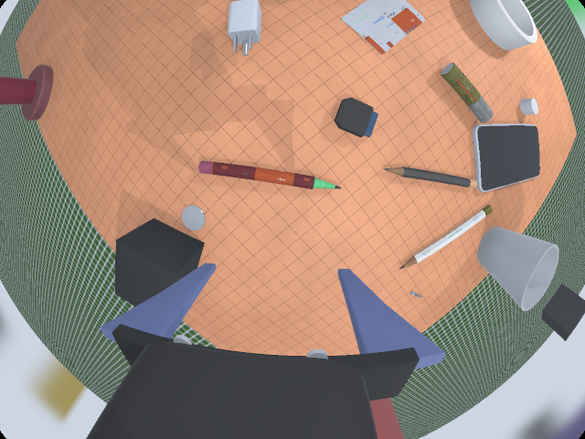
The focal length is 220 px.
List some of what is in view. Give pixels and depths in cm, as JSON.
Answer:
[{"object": "battery", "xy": [467, 92], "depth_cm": 15.0}, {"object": "plug", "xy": [356, 117], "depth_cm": 16.8}, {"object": "block", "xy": [153, 260], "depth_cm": 15.0}, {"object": "pencil", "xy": [432, 176], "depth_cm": 18.5}, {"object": "marker", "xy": [263, 175], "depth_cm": 18.3}, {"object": "coin", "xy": [193, 218], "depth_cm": 20.3}]

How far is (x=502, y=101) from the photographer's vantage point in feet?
0.535

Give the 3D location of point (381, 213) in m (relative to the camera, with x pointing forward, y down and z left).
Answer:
(0.204, -0.006, -0.086)

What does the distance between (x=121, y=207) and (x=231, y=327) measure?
0.633 feet

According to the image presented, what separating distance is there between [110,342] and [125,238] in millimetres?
2011

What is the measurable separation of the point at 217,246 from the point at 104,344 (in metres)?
2.142

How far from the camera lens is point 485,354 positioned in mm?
1338

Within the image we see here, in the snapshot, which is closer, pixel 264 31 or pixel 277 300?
pixel 264 31

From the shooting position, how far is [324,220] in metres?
0.206

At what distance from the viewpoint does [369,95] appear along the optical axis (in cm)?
17.3

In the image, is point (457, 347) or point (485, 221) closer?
point (485, 221)

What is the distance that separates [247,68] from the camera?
0.165 metres

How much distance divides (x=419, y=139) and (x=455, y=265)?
0.532 feet

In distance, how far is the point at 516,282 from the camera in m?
0.141

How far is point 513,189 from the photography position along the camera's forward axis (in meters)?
0.195

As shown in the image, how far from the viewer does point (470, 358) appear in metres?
1.318

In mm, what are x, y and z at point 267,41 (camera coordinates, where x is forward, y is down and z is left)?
(157, -160, 23)

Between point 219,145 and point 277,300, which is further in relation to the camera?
point 277,300
